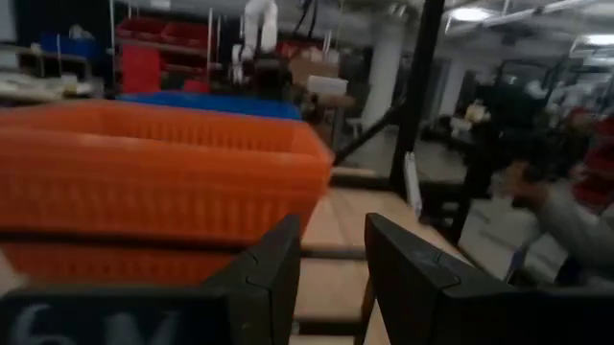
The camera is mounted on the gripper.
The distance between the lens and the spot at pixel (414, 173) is 0.76 m.
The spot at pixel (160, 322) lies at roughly 0.03 m from the camera.
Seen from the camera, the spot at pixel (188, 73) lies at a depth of 3.84 m.
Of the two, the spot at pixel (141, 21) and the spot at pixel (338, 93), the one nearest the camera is the spot at pixel (338, 93).
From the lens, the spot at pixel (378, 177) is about 0.87 m away.
